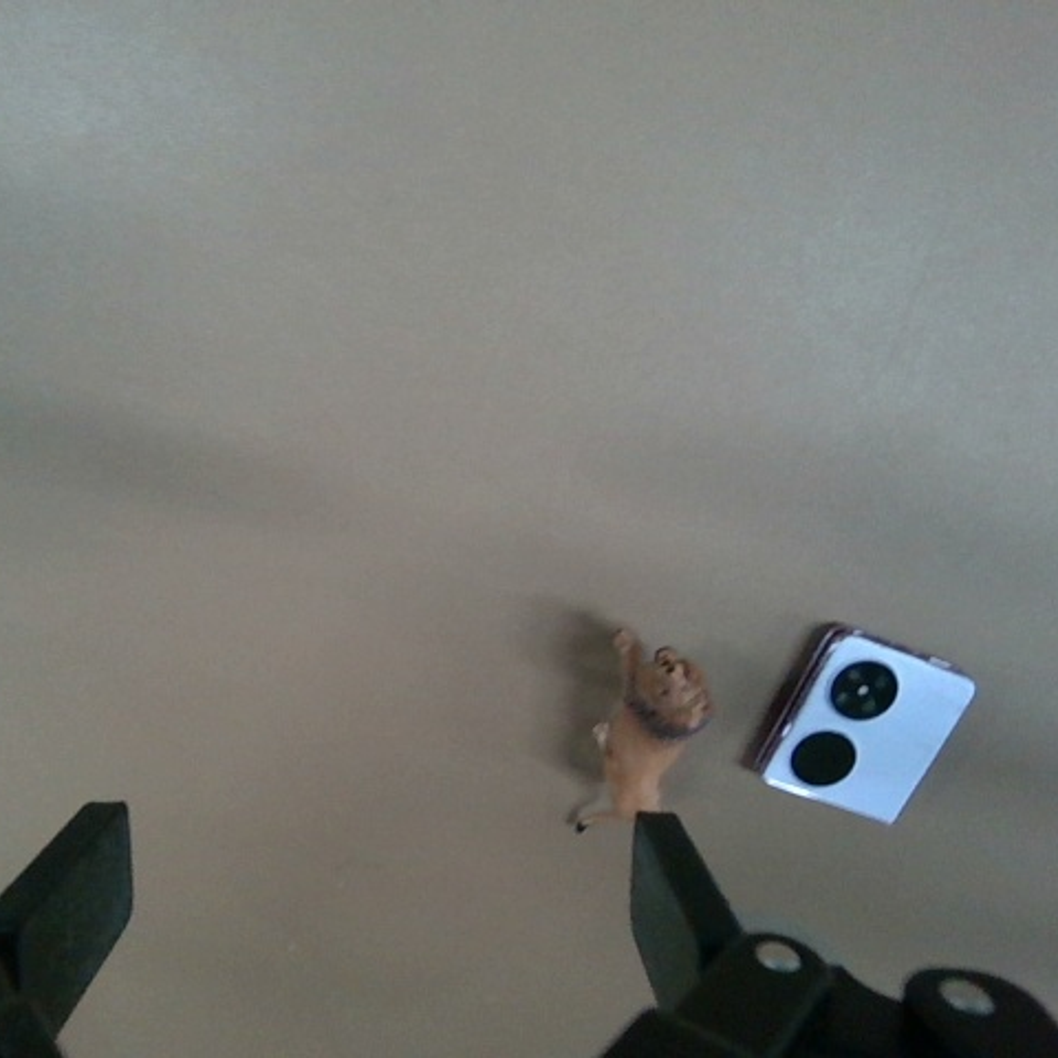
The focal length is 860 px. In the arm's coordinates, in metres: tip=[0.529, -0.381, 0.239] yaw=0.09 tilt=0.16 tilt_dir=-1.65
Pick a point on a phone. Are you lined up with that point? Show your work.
Phone: at (867, 706)
Where the gripper would land: (428, 542)
Gap right in the picture ≈ 0.206 m
Gap up in the picture ≈ -0.078 m
Picture right, in the arm's axes = (cos(yaw), sin(yaw)) = (cos(0.09), sin(0.09)) = (0.996, 0.090)
Picture up, in the arm's axes = (-sin(yaw), cos(yaw)) = (-0.090, 0.996)
Move = gap right · picture right + gap up · picture up = 0.206 · (0.996, 0.090) + (-0.078) · (-0.090, 0.996) = (0.212, -0.059) m
New position = tip + move = (0.529, -0.381) + (0.212, -0.059) = (0.741, -0.440) m
Length of the move = √(0.212² + (-0.059)²) = 0.220 m
Lined up (within 0.02 m)? 0.220 ≥ 0.02, so no
